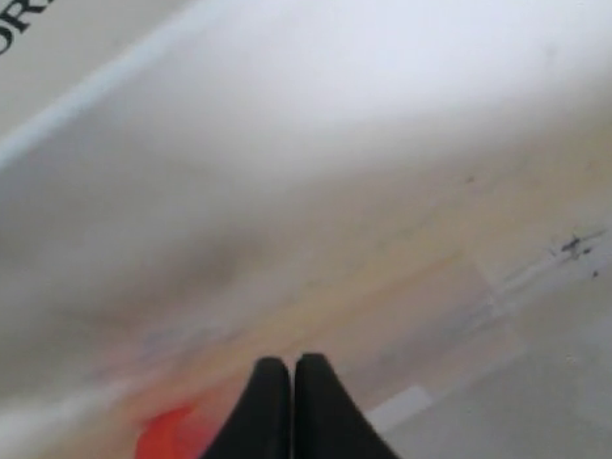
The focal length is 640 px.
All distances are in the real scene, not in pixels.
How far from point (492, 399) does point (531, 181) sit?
0.059 meters

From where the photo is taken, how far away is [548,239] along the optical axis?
173mm

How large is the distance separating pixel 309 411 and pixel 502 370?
9.3 centimetres

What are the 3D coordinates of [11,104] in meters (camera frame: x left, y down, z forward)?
(0.086, -0.037, 0.188)

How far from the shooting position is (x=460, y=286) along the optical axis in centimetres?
17.8

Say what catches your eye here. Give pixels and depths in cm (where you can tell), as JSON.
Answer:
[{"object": "red-orange cap", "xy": [164, 453]}, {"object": "printed label", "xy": [5, 22], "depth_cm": 16.3}]

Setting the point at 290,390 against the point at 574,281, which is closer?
the point at 290,390

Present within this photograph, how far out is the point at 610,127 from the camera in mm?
171

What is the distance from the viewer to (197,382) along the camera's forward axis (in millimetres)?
193

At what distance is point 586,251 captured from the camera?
0.559 ft

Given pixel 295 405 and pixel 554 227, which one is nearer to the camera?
pixel 295 405

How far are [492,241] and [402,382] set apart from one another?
0.149 ft

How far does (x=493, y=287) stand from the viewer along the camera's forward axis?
17.6 centimetres

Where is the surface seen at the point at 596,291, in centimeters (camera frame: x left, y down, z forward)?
(-7.4, 1.6, 16.8)

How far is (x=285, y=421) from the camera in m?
0.094

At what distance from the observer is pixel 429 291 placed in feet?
0.592

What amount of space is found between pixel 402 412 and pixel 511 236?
56mm
